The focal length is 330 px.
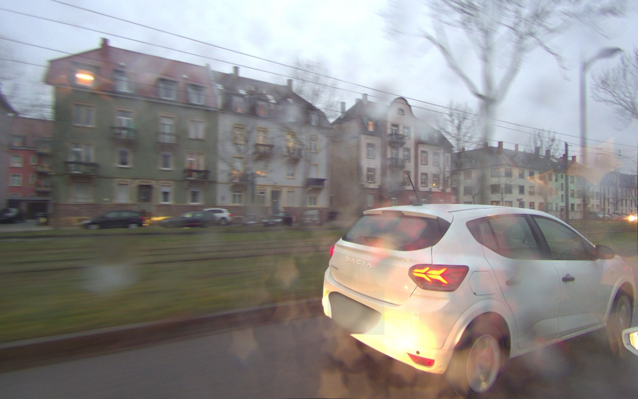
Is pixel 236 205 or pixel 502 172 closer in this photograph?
pixel 236 205

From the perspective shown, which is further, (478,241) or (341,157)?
(341,157)

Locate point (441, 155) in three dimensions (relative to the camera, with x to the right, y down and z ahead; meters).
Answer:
(20.21, -7.44, 55.00)

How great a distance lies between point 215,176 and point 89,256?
28997 mm

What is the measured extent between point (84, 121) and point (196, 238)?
2588 cm

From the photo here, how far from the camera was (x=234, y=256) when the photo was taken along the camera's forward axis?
313 inches

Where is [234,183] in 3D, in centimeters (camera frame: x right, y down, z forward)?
(-992, -200, 3747)

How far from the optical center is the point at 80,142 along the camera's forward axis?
3024 centimetres

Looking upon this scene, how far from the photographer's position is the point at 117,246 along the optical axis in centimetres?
1055

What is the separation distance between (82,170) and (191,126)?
35.3 feet

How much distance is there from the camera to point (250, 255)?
794cm

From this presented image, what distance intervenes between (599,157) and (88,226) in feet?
170

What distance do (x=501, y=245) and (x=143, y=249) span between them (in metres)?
9.84

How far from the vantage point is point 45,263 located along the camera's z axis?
7.04m

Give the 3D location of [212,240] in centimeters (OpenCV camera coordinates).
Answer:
(-415, 140, 1243)

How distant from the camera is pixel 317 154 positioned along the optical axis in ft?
141

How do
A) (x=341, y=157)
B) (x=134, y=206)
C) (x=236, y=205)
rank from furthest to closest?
1. (x=341, y=157)
2. (x=236, y=205)
3. (x=134, y=206)

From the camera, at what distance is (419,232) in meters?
2.39

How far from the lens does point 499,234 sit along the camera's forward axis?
292cm

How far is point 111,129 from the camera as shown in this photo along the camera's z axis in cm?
3141

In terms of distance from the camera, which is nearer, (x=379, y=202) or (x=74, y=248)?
(x=74, y=248)

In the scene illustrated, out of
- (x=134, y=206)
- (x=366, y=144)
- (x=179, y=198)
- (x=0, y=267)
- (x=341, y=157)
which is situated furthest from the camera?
(x=341, y=157)

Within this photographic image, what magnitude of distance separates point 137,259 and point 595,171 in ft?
158
